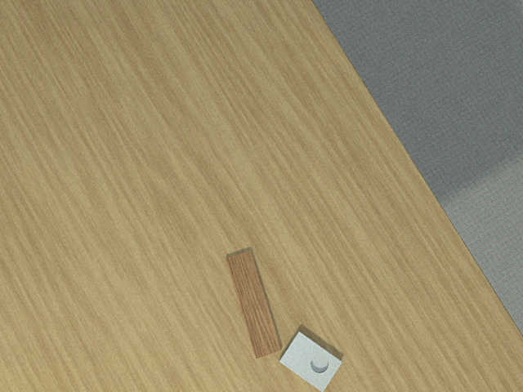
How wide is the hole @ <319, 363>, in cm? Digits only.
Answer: 2
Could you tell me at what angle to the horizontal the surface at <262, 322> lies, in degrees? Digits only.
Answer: 0
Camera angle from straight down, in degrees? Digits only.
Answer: 8
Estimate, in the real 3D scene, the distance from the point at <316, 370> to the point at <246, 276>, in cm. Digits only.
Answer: 15
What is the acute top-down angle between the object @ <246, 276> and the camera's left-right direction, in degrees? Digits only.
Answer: 72
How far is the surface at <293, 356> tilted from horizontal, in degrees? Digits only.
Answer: 0
